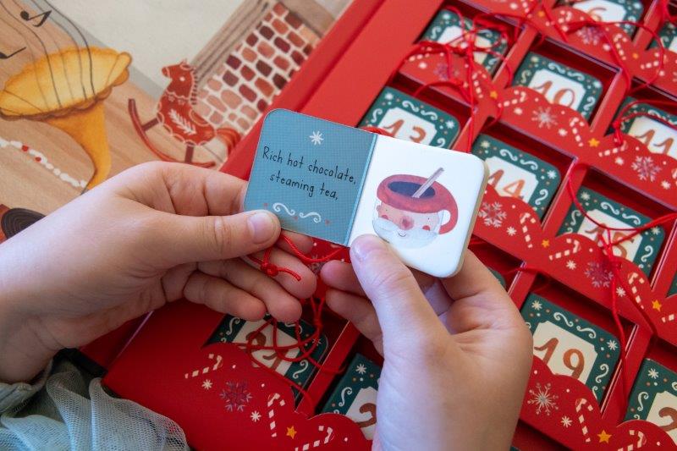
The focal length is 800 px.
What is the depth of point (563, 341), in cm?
35.6
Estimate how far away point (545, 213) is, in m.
0.376
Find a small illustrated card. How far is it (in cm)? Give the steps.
Pixel: (366, 189)
Edge pixels: (255, 157), (473, 220)
Apparent size = √((473 - 255)² + (220 - 157)²) = 227 px
Actual size ≈ 9.0 cm
Distance from the camera = focal length · actual size / apparent size = 800 · 9.0 / 227 = 31.7 cm
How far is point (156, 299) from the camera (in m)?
0.349
